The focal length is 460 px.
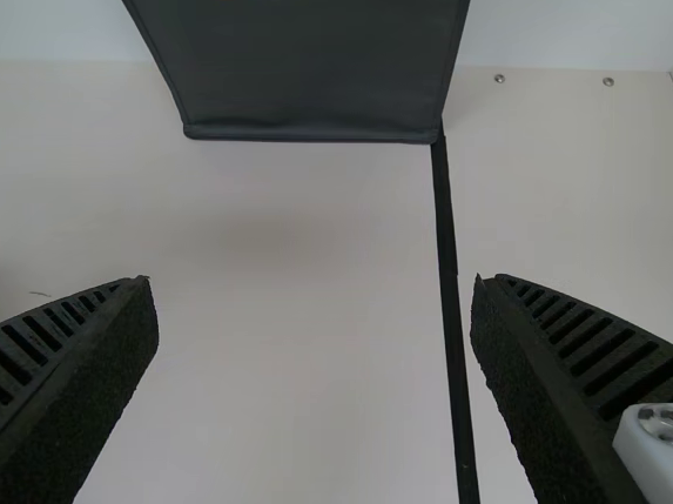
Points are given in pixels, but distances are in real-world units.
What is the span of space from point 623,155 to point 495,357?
0.54 metres

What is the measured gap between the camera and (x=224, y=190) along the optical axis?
19.93 inches

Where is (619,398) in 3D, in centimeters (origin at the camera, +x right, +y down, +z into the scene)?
(4.4, 2.3, 7.0)

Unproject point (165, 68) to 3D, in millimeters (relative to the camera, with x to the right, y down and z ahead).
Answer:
(-166, -178, 451)

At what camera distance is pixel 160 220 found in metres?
0.49

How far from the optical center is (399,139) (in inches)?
20.56

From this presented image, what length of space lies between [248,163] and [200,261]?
12.6 centimetres

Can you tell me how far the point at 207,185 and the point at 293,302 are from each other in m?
0.17

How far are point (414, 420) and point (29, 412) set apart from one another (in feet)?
1.23

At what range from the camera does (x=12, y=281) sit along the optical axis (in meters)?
0.46

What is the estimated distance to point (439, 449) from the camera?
0.39 metres

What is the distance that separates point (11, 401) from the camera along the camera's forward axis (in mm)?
72

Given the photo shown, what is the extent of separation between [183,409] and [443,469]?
231mm

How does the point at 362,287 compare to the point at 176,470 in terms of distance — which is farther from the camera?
the point at 362,287

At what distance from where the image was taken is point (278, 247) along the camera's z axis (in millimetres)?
476

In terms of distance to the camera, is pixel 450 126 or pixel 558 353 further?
pixel 450 126

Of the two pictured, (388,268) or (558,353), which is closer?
(558,353)

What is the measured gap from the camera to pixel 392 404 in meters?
0.41

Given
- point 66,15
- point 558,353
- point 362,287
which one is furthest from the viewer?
point 66,15

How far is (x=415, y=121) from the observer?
19.90 inches

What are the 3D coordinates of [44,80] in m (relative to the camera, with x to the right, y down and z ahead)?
(-0.361, -0.212, 0.575)

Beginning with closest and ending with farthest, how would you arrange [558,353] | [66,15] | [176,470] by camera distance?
1. [558,353]
2. [176,470]
3. [66,15]

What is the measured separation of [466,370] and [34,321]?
0.39m
